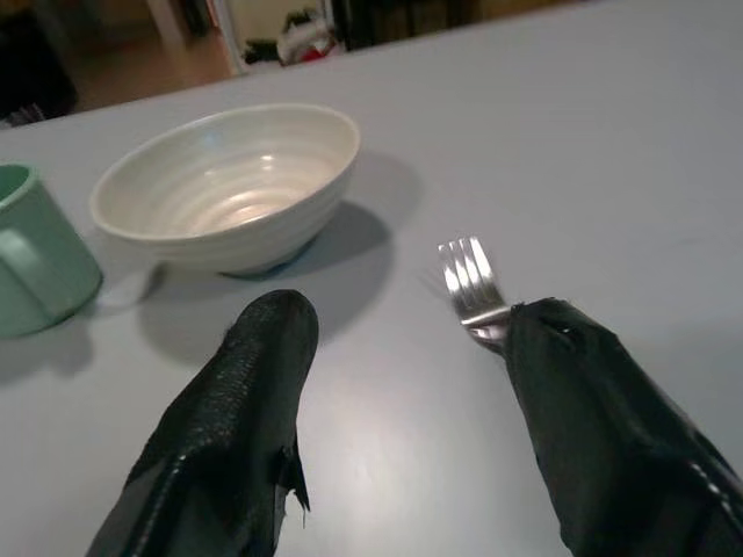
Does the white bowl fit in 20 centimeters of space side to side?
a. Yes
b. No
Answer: a
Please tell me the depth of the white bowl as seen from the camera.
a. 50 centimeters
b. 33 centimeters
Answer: b
